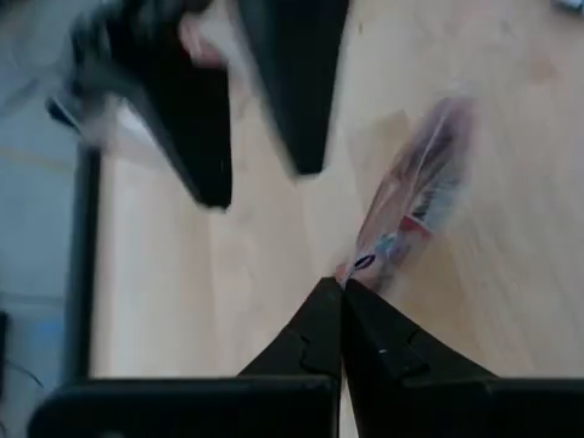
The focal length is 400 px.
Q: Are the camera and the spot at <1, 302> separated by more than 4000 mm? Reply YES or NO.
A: NO
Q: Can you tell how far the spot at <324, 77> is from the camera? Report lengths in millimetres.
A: 115 mm
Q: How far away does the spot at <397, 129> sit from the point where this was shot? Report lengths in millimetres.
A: 283 mm
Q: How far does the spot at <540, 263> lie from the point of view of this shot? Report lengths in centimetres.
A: 21 cm
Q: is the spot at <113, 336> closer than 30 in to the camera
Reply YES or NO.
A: YES
